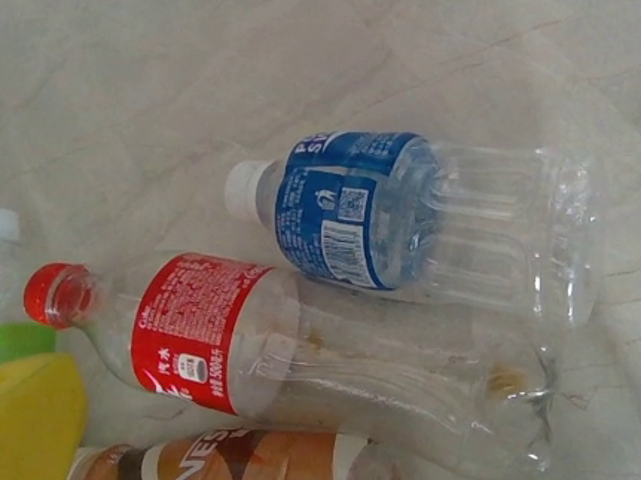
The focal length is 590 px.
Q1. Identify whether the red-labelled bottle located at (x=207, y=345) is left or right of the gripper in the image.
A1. Left

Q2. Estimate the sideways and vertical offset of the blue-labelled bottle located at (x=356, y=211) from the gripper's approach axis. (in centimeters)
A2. 0.5 cm to the left; 3.9 cm down

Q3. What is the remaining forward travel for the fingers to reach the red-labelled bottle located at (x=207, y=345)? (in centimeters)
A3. 10.1 cm

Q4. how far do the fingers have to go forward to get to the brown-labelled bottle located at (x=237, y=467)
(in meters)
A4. 0.077 m

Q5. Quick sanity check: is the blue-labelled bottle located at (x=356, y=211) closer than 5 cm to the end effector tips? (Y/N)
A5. N

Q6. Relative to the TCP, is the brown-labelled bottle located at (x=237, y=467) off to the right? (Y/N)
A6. N

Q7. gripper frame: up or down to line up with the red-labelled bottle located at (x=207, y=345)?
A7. Down

